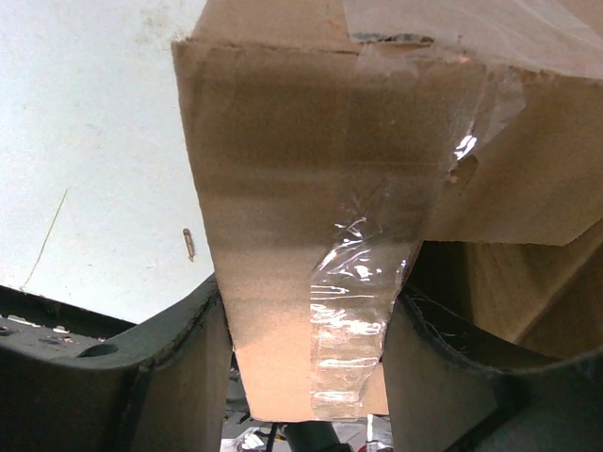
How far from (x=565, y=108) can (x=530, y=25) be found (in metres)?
0.026

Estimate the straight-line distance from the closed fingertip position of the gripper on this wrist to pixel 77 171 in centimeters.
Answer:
13.5

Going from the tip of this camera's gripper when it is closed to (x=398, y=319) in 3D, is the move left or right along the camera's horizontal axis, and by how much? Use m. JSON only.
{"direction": "right", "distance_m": 0.023}

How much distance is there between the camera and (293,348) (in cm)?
13.1

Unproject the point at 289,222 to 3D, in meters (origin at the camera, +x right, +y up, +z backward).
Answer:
(-0.003, 0.001, -0.090)

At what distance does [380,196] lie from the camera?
8.5 cm

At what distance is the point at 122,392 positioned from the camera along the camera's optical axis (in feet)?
0.181

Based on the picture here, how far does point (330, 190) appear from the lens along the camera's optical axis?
0.084m

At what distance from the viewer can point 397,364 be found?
0.106m

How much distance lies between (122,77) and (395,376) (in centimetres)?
16.8

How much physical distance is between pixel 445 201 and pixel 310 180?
0.032m

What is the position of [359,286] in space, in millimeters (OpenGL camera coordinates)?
(16, -16, -108)

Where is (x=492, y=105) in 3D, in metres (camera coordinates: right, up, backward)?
(0.035, 0.022, -0.072)

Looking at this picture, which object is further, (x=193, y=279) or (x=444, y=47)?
(x=193, y=279)

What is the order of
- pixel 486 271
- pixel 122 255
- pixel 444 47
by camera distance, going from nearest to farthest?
pixel 444 47 < pixel 486 271 < pixel 122 255

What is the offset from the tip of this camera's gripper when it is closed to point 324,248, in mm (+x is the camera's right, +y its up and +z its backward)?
(3, 13, 53)

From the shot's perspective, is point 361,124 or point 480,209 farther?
point 480,209

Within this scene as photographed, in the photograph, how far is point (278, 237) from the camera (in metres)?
0.093

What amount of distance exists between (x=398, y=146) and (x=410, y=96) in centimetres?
1.0

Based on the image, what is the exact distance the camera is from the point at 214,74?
66 millimetres

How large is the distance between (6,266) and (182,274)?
0.327 feet

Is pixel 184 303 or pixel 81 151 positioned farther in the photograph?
pixel 81 151

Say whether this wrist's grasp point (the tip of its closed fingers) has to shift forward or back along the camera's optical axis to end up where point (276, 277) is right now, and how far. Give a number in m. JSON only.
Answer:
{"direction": "back", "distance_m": 0.046}

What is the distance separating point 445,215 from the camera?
9.4 cm

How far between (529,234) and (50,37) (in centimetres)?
18.6

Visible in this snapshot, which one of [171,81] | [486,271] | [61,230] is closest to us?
[486,271]

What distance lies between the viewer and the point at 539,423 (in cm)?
4.5
